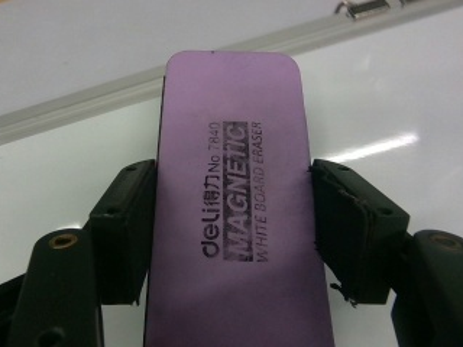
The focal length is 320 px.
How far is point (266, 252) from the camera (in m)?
0.08
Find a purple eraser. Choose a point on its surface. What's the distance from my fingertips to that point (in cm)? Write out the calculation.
Where the fingertips would meet: at (230, 194), depth: about 11.4 cm
Purple eraser: at (239, 292), depth: about 7.9 cm
Forward = object depth - fingertip depth = 7.9 - 11.4 = -3.5 cm
Right of the fingertips: about -0.1 cm
Down from the fingertips: about 2.2 cm
Total distance = sqrt(forward^2 + right^2 + down^2) = sqrt((-3.5)^2 + (-0.1)^2 + 2.2^2) = 4.1 cm
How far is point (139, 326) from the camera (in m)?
0.12
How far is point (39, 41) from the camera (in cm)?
19.8
